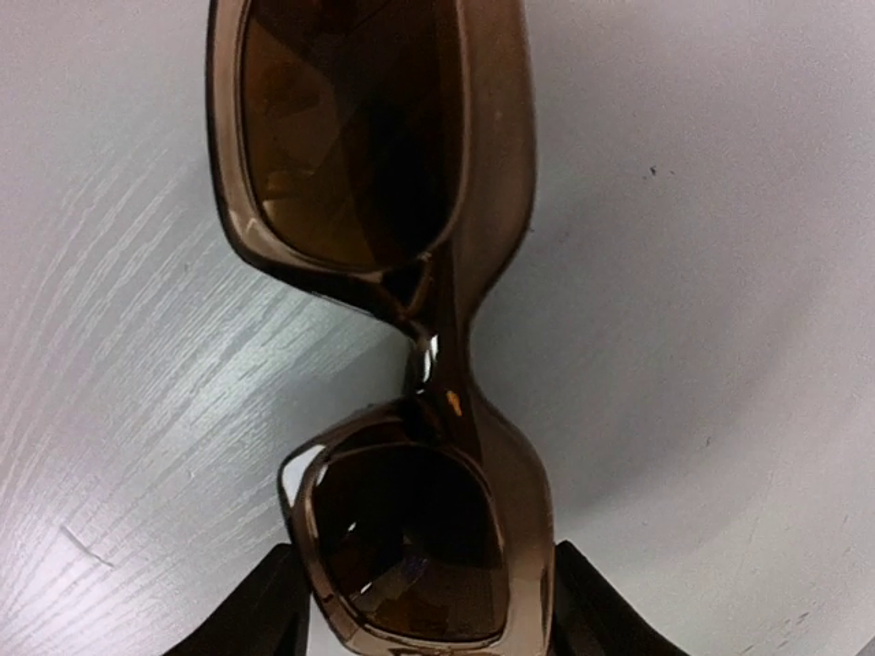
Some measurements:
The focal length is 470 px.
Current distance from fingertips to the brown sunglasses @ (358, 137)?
About 8.6 cm from the brown sunglasses @ (358, 137).
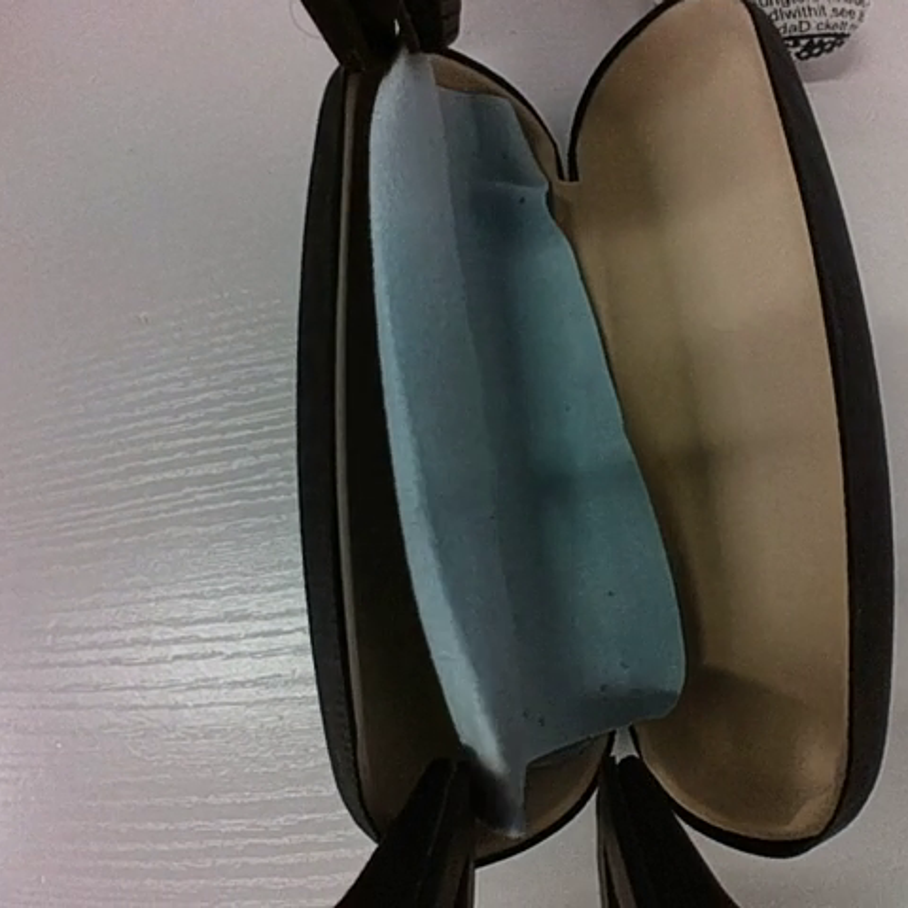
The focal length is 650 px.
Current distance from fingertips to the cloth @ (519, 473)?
About 5.3 cm from the cloth @ (519, 473).
